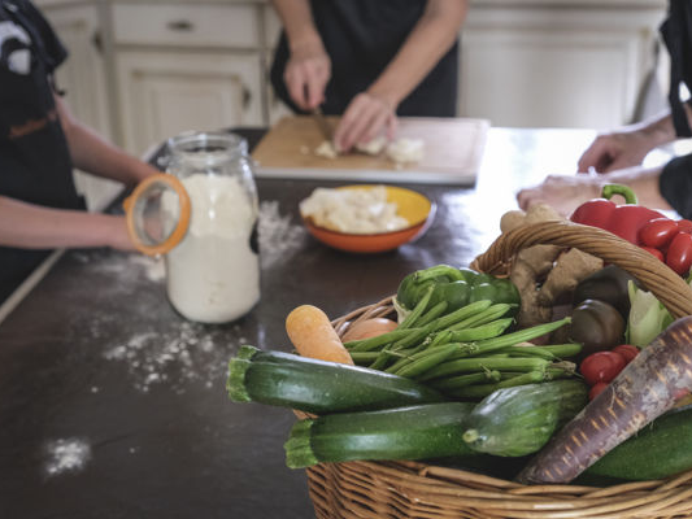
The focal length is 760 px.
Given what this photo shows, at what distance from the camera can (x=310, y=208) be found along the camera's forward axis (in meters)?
1.41

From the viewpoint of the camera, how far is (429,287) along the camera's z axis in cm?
81

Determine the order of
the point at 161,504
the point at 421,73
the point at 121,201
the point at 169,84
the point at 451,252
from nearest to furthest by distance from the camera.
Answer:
1. the point at 161,504
2. the point at 451,252
3. the point at 121,201
4. the point at 421,73
5. the point at 169,84

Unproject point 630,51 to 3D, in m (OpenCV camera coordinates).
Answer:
(1.14, -0.84, 3.05)

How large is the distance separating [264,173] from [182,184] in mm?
718

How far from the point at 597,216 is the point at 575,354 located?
0.23m

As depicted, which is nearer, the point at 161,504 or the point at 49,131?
the point at 161,504

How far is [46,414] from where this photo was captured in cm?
97

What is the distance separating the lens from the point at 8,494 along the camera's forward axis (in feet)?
2.71

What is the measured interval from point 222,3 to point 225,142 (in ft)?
7.46

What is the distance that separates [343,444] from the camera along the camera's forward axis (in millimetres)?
577

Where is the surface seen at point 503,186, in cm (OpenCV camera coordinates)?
(34, -16, 167)

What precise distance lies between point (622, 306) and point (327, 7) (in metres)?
1.76

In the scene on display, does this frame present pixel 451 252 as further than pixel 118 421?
Yes

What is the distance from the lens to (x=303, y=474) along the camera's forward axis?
0.86 meters

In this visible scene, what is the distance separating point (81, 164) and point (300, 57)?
625 mm

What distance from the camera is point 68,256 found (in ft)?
4.62

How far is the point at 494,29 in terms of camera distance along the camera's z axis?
314cm

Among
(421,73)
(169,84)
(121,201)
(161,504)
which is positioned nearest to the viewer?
(161,504)

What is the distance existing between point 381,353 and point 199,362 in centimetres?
43

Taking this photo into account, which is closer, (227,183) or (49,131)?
(227,183)

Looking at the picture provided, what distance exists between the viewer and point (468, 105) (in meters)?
3.29

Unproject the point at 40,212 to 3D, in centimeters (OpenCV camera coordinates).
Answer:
(-54, -8, 136)
